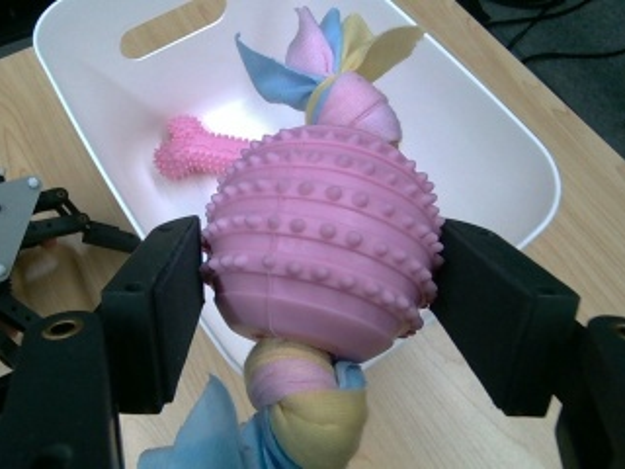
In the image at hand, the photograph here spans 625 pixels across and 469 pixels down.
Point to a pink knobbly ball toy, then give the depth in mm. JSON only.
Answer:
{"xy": [321, 255], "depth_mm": 78}

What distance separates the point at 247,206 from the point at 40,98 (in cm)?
39.7

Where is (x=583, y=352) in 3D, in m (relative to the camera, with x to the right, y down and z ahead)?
(0.042, 0.018, 0.069)

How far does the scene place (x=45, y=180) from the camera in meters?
0.346

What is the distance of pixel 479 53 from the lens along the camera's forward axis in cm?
43.2

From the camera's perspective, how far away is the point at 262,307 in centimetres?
7.9

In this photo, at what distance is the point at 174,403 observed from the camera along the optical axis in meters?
0.290

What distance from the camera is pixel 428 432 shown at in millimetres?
296

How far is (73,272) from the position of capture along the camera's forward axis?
1.047ft

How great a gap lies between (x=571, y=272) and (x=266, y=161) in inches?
13.55

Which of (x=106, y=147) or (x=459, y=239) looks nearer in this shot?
(x=459, y=239)

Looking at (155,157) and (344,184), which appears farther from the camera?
(155,157)

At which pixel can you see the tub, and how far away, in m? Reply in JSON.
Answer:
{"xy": [497, 147], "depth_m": 0.230}

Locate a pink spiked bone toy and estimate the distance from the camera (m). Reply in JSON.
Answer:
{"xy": [194, 147], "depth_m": 0.332}

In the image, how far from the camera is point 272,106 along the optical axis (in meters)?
0.382

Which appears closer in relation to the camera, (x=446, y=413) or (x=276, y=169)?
(x=276, y=169)

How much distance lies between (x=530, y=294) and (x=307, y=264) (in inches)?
1.46

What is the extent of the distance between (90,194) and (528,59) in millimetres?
1369

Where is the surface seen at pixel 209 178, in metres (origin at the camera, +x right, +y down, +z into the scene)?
(-0.086, -0.047, 0.351)

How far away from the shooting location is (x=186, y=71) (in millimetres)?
329
